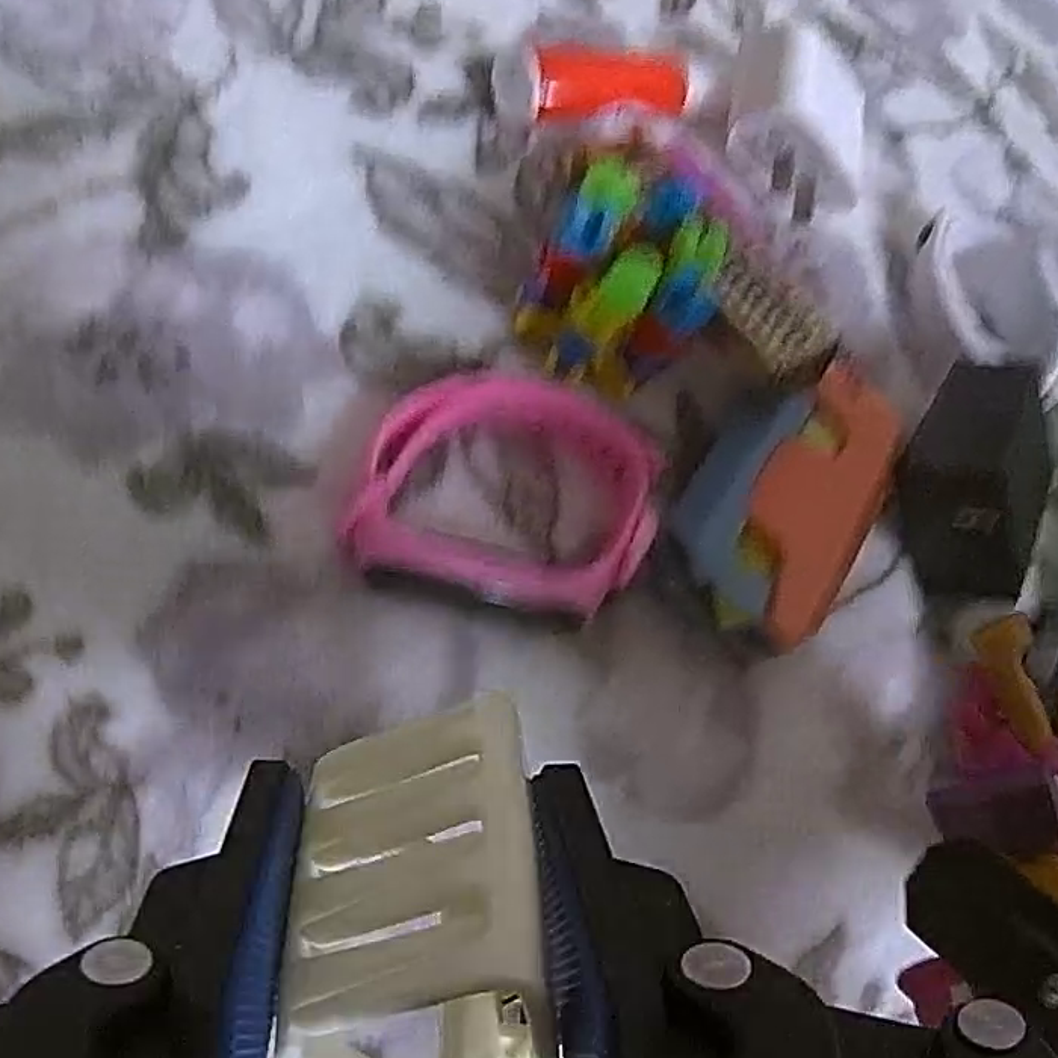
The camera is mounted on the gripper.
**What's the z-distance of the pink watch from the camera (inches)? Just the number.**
7

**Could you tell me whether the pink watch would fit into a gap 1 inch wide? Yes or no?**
no

